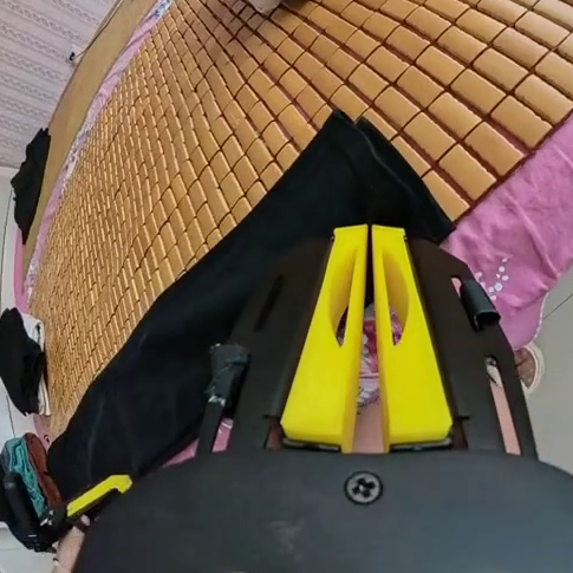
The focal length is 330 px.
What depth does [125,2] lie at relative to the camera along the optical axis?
3.233 feet

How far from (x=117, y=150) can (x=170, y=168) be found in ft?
0.927

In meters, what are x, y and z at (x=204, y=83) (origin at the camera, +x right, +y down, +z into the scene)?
(-0.129, -0.278, 0.417)

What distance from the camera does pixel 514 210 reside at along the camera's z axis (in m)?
0.173

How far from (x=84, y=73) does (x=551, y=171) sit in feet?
5.491

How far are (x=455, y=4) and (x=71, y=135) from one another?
1298 mm

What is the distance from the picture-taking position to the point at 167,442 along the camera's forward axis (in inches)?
15.31

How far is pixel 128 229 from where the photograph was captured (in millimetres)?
526

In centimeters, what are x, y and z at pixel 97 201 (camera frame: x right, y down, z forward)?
(-41.8, -16.4, 66.6)

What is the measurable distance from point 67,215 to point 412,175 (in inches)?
38.51

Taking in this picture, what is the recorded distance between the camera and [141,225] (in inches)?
19.03

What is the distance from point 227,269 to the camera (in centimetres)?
32.1

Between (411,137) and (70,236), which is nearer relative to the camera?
(411,137)

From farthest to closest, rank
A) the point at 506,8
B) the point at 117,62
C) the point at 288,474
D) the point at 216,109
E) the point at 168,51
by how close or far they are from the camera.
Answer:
the point at 117,62 → the point at 168,51 → the point at 216,109 → the point at 506,8 → the point at 288,474

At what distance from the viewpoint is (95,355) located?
0.605m

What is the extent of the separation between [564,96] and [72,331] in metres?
0.934

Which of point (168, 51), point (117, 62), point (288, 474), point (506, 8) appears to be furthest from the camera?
point (117, 62)

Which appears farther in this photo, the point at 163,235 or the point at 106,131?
the point at 106,131

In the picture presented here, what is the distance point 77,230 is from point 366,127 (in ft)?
2.575

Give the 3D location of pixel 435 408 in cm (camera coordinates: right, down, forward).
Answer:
(3.0, 2.6, 6.3)

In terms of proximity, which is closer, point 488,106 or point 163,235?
point 488,106

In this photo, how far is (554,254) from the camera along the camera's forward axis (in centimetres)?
17.4

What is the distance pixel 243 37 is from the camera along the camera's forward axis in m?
0.372
